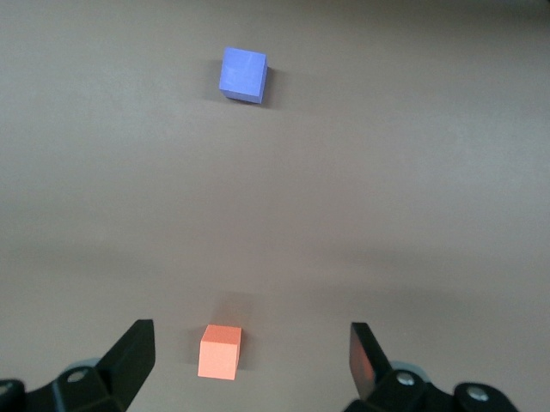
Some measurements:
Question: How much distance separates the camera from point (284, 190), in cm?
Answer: about 56.2 centimeters

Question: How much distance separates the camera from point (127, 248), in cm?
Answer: about 57.5 centimeters

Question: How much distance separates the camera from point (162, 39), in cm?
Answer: about 52.9 centimeters

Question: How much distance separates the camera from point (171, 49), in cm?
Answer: about 53.1 centimeters

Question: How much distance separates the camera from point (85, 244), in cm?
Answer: about 57.5 centimeters

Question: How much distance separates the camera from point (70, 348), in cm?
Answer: about 60.1 centimeters

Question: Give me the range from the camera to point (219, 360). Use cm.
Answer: about 54.0 centimeters

